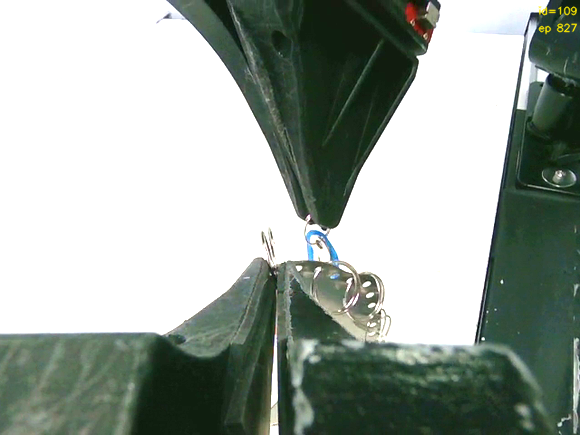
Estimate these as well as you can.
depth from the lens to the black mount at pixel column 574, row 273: 12.9 inches
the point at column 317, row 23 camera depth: 5.3 inches
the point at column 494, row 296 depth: 12.7 inches
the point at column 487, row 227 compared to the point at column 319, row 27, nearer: the point at column 319, row 27
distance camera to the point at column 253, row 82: 6.1 inches
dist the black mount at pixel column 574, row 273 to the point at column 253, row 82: 12.7 inches
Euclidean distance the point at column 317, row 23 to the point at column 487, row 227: 12.0 inches
